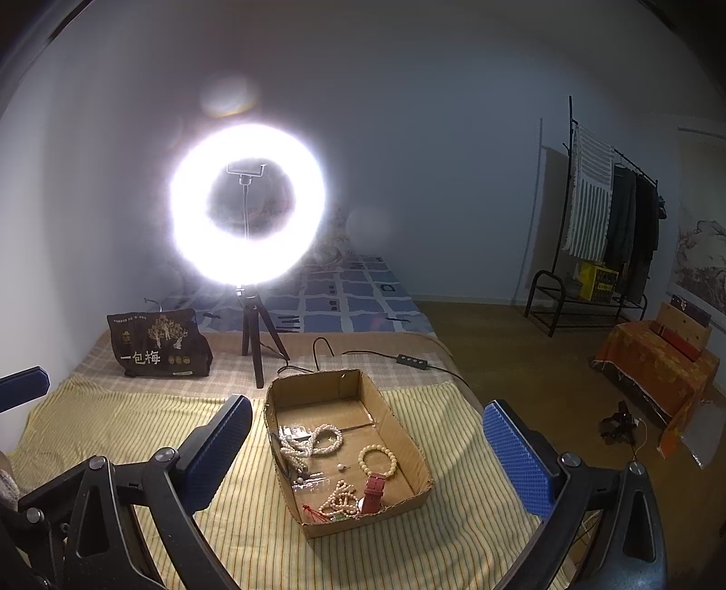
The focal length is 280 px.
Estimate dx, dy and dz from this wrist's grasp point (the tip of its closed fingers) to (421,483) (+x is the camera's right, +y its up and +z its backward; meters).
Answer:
(0.071, -0.181, -0.182)

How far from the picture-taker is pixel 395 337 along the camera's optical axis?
74.8 cm

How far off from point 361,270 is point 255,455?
1.157m

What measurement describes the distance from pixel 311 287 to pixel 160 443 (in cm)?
85.1

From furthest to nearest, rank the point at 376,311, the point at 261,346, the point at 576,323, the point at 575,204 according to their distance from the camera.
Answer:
the point at 576,323
the point at 575,204
the point at 376,311
the point at 261,346

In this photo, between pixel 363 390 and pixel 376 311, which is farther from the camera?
pixel 376 311

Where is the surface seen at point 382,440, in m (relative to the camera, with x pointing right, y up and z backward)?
(0.028, -0.198, -0.414)

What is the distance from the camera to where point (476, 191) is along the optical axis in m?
1.690

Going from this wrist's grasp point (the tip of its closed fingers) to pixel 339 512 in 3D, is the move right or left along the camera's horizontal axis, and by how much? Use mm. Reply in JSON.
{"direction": "left", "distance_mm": 33}

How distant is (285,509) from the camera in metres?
0.287

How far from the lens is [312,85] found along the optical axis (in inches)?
50.45

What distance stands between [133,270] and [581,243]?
2.459 meters

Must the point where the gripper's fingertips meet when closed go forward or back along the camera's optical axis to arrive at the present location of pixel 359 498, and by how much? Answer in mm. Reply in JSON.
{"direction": "forward", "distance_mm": 183}

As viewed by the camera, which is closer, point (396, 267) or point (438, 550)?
point (438, 550)

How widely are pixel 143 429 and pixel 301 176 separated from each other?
522mm

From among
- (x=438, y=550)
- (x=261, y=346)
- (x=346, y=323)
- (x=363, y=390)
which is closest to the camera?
(x=438, y=550)

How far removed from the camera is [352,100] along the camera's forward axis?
53.80 inches

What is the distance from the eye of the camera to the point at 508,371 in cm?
122.9

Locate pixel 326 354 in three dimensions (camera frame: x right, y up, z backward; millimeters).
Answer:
(-90, -91, -644)

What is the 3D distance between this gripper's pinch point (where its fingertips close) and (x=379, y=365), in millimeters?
497

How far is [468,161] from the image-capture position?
159.5 centimetres

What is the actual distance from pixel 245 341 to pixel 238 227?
0.871 ft

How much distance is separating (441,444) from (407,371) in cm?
21.9

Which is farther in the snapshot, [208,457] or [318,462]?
[318,462]

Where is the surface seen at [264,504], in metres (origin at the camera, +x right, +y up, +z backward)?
(-0.132, -0.248, -0.288)

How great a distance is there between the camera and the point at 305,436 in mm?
403

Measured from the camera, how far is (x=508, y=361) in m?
1.306
